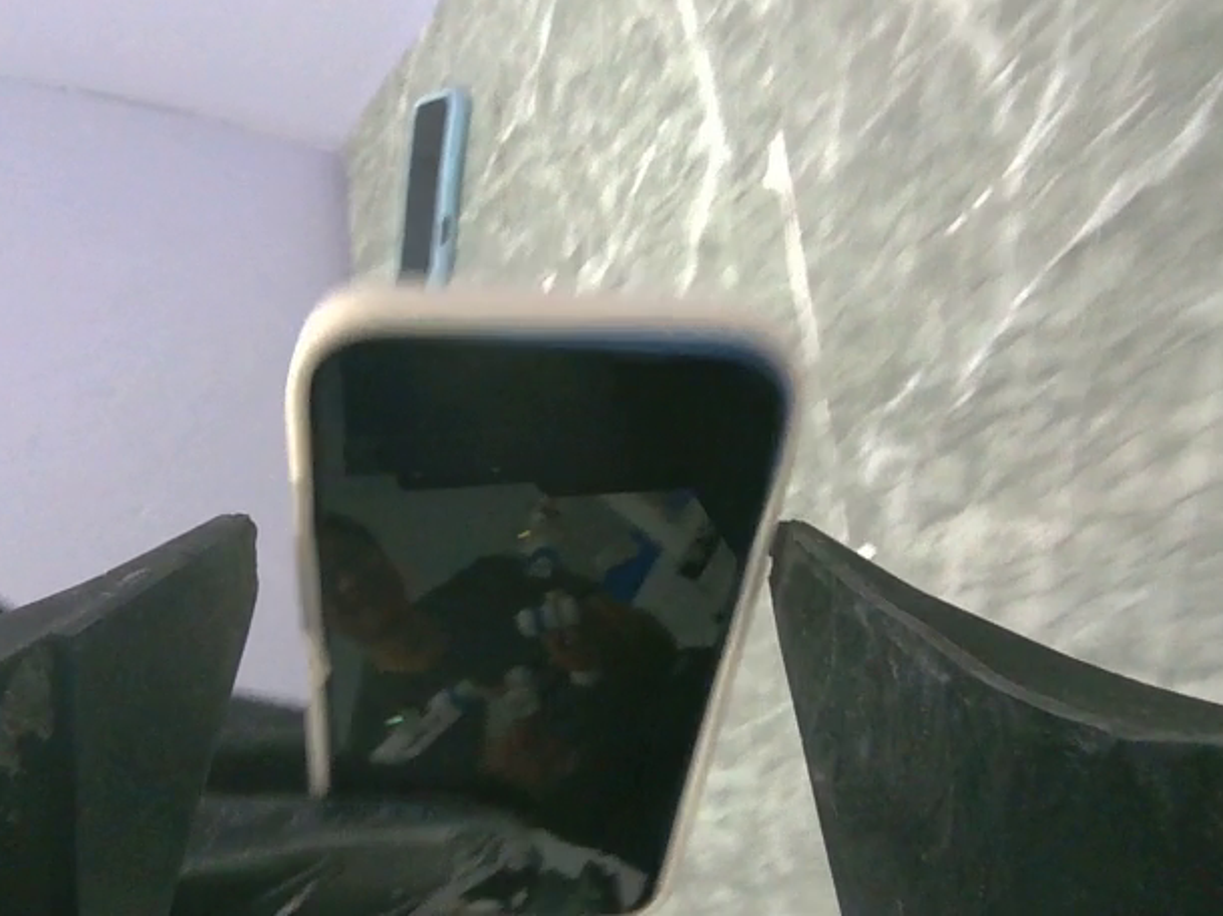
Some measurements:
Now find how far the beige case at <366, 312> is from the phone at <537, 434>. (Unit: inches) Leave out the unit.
1.2
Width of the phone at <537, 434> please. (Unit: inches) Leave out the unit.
3.0
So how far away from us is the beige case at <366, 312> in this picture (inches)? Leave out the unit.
4.6
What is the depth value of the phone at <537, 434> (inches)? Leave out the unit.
5.0
